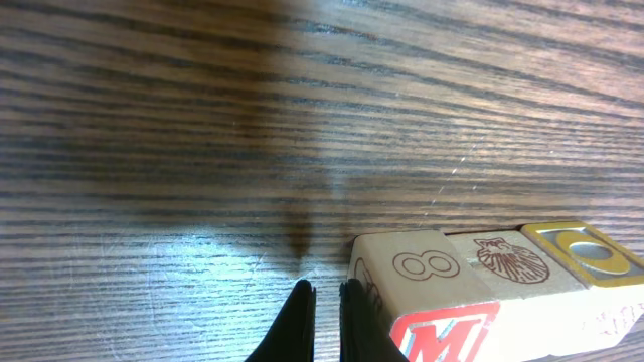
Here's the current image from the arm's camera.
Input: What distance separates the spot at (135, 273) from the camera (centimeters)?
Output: 9 cm
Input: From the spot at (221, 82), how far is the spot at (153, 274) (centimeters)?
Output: 6 cm
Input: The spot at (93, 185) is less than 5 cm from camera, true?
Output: No
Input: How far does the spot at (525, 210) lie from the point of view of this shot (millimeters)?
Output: 112 mm
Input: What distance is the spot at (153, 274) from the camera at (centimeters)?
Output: 9 cm
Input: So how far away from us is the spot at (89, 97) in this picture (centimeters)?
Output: 7 cm
